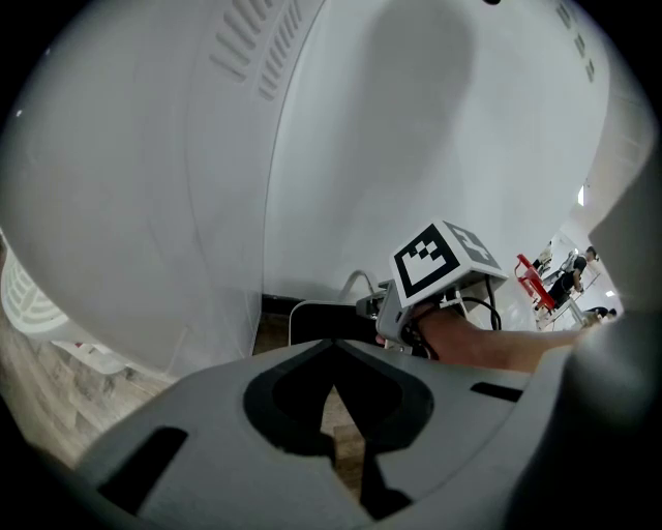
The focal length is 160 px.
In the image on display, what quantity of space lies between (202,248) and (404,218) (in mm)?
347

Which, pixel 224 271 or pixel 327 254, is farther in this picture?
pixel 327 254

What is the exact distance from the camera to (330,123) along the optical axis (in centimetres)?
19.0

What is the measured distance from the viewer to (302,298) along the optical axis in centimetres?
47.3

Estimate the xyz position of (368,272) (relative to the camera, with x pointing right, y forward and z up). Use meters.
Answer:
(0.102, 0.417, -0.023)

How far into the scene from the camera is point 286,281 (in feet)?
1.36

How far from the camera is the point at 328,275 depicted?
413mm

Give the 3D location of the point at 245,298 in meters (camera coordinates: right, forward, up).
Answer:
(-0.166, 0.277, -0.066)

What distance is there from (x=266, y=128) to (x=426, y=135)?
0.26 meters

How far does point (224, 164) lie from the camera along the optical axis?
103 millimetres

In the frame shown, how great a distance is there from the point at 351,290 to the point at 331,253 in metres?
0.16

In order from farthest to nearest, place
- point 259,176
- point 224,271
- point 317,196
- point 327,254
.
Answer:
point 327,254 → point 317,196 → point 259,176 → point 224,271

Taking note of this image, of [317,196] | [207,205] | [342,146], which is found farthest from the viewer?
[317,196]

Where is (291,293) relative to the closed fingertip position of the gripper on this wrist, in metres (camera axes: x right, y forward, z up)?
(-0.128, 0.343, -0.033)

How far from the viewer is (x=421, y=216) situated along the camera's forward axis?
30.9 cm

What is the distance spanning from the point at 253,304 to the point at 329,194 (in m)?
0.31

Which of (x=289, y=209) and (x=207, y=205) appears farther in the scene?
(x=289, y=209)

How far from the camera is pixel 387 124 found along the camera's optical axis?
191mm

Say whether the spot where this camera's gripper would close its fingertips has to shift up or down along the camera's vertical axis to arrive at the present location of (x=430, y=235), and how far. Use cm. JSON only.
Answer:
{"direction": "up", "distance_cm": 8.1}

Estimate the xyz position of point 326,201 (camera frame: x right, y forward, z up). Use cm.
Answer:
(-0.9, 27.8, 11.8)

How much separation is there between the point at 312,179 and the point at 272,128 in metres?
0.10

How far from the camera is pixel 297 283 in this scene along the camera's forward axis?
1.388 feet

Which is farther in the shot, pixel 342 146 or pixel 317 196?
pixel 317 196

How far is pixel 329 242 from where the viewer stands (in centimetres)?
34.1

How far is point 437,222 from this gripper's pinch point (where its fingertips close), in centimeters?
13.4

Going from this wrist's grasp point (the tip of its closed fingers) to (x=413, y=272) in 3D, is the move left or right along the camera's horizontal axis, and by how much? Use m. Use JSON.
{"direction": "right", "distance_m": 0.069}

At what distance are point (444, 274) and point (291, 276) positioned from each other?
35.6 centimetres
